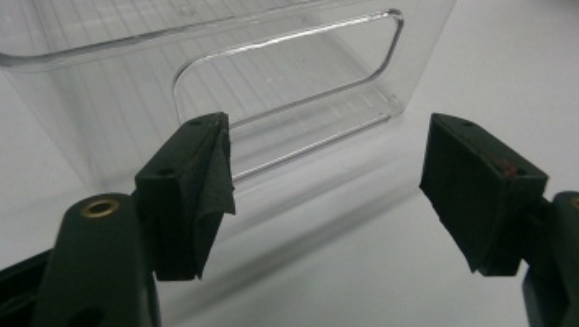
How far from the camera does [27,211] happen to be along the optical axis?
0.14 meters

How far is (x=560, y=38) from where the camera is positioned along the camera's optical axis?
26.3 centimetres

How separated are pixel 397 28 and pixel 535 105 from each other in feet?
0.45

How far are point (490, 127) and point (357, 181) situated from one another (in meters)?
0.09

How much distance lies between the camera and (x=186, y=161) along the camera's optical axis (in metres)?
0.08

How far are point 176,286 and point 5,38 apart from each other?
17.5 centimetres

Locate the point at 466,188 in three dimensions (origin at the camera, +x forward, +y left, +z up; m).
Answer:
(0.084, -0.043, -0.006)

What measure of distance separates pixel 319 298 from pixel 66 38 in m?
0.20

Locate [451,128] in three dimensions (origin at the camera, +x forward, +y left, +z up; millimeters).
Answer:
(92, -43, 9)

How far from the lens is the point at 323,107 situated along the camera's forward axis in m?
0.19

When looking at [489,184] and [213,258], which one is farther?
[213,258]

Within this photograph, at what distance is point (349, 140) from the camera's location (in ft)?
0.59

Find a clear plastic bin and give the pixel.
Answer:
(86, 104)

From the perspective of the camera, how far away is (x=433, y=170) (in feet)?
0.33

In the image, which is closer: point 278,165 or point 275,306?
point 275,306

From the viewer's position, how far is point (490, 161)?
0.252ft

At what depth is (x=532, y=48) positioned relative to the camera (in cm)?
25.0

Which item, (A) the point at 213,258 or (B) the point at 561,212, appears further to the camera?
(A) the point at 213,258
